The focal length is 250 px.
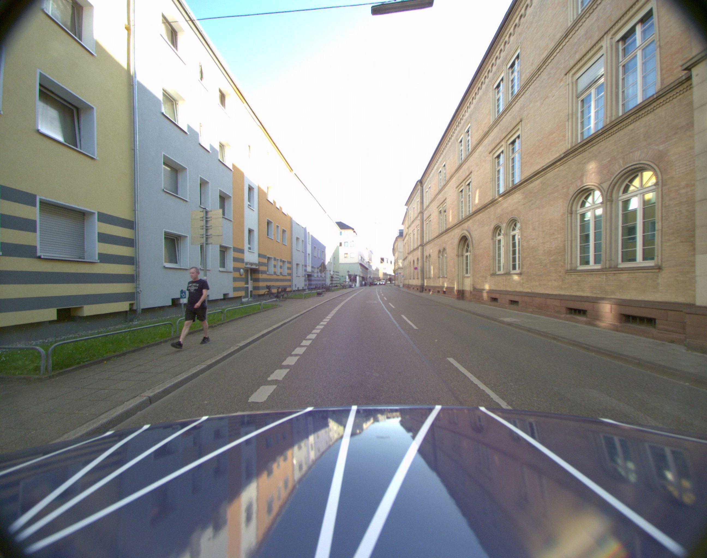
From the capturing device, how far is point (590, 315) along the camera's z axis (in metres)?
7.75

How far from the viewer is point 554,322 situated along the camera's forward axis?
9.10 m

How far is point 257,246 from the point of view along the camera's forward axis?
655 inches

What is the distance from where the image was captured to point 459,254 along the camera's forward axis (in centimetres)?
1928

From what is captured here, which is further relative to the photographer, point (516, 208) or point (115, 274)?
point (516, 208)

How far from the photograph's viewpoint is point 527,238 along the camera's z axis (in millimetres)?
10947

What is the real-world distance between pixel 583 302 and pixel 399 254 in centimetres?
5774

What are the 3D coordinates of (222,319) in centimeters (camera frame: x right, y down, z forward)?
(-484, 137, 910)

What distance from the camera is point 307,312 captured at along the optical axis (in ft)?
41.3

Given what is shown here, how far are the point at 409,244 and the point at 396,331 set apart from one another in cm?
3358

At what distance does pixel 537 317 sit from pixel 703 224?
5.84 meters

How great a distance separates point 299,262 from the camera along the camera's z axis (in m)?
26.2

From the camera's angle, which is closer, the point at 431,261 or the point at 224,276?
the point at 224,276

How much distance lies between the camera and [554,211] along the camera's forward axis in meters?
9.32

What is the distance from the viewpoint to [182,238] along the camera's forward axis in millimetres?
9880

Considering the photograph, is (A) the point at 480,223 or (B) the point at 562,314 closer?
(B) the point at 562,314

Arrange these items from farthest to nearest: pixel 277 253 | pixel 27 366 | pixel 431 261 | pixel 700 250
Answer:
pixel 431 261 > pixel 277 253 > pixel 700 250 > pixel 27 366

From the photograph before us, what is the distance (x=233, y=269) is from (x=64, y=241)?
24.4ft

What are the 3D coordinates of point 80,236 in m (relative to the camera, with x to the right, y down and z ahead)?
(-7.22, -1.20, 6.54)

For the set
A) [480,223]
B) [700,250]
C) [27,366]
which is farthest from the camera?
[480,223]

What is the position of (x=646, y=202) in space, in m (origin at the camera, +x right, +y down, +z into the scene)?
(7.69, -2.09, 6.55)

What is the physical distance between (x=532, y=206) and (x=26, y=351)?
1615 centimetres

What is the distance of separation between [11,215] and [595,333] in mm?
14548
